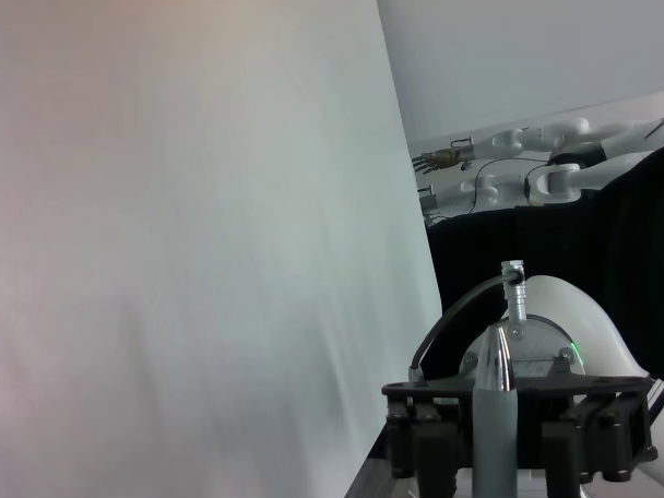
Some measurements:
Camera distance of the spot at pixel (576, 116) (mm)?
Roughly 2243 millimeters from the viewpoint.
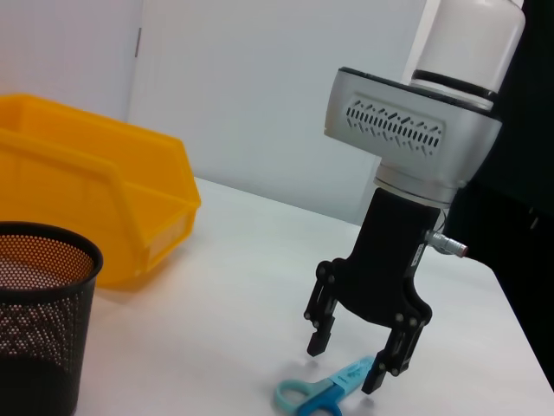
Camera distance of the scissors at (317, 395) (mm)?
Roughly 385 millimeters from the viewpoint.
